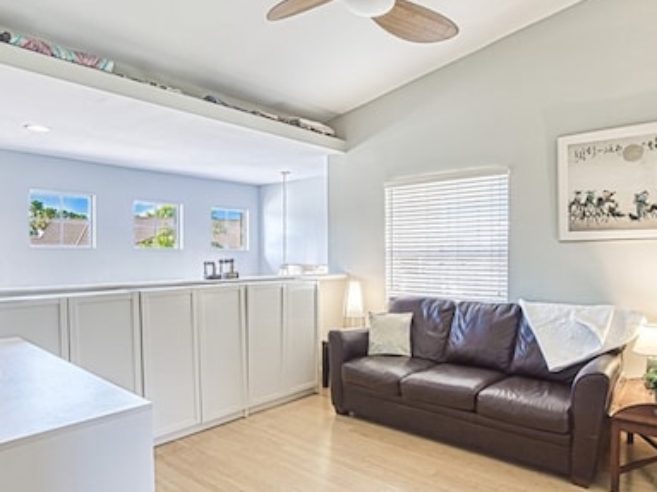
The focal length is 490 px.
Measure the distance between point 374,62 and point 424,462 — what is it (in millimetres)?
3168

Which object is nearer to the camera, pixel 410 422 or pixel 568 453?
pixel 568 453

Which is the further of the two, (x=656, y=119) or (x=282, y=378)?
(x=282, y=378)

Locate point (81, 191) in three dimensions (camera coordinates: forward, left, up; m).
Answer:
(6.16, 2.79, 0.62)

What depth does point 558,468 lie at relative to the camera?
261cm

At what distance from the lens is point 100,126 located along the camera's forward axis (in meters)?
4.25

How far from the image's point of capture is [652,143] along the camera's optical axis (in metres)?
3.11

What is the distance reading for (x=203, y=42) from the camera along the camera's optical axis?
3.63 metres

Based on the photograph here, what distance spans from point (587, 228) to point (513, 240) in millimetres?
607

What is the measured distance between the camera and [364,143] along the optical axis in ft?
16.5

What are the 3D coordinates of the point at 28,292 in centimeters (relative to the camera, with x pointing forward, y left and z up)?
(321, 176, -28)

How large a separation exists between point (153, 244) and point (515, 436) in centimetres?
541

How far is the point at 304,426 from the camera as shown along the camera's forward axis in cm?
371

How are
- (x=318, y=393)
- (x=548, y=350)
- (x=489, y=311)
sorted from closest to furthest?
1. (x=548, y=350)
2. (x=489, y=311)
3. (x=318, y=393)

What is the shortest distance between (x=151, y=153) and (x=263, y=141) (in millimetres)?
1376

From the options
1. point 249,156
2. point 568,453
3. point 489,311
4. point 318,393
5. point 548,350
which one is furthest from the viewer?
point 249,156

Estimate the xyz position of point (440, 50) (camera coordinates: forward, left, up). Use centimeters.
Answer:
(413, -97, 167)

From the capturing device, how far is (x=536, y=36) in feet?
12.3

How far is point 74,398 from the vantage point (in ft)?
5.32

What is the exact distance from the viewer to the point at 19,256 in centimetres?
570

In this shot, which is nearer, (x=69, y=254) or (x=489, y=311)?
(x=489, y=311)

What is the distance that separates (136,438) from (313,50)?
3.19 m

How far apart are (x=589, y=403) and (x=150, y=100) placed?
344 cm
